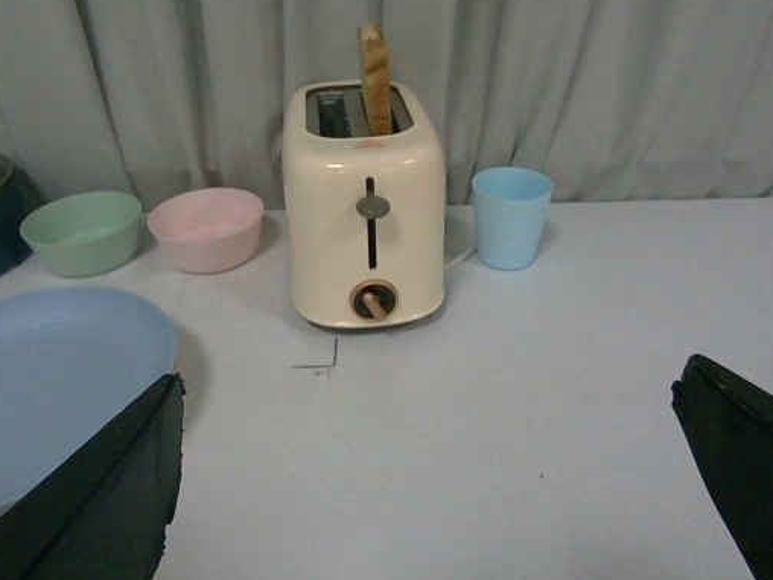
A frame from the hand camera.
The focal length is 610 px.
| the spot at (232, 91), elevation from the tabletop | 15.5 cm |
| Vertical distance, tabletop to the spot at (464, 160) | 6.8 cm |
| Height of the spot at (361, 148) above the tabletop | 16.3 cm |
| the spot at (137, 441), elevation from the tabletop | 26.4 cm |
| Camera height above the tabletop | 32.6 cm |
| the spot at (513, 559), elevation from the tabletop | 0.0 cm |
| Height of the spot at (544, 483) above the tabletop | 0.0 cm |
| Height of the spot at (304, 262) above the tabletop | 7.1 cm |
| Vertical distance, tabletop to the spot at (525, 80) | 16.0 cm |
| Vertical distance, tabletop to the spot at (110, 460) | 26.5 cm |
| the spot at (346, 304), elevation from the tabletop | 4.0 cm |
